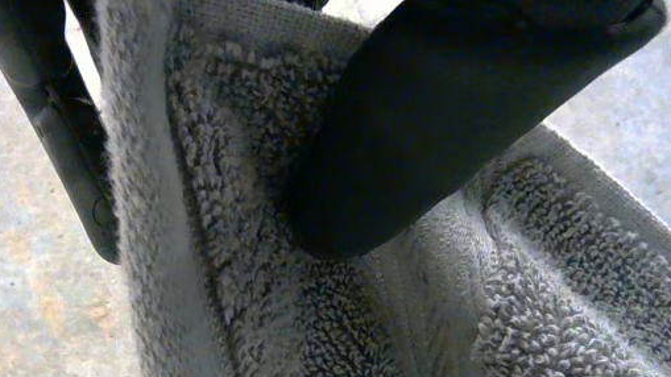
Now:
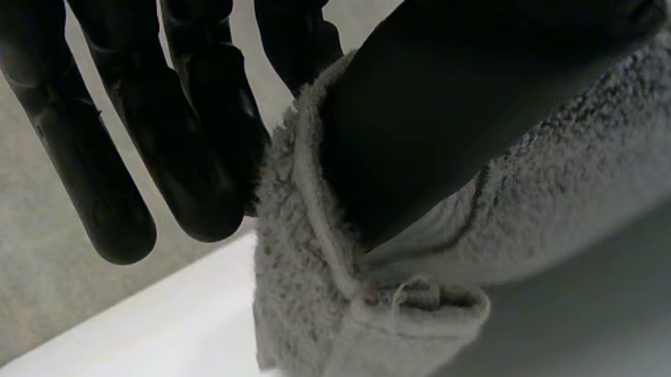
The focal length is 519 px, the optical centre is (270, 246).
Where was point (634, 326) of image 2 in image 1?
out of view
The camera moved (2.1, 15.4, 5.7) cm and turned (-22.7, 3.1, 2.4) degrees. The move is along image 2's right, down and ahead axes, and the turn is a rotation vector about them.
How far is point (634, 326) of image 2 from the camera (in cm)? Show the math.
Match in image 1: out of view, so can't triangulate
Estimated depth ≈ 26.7 cm
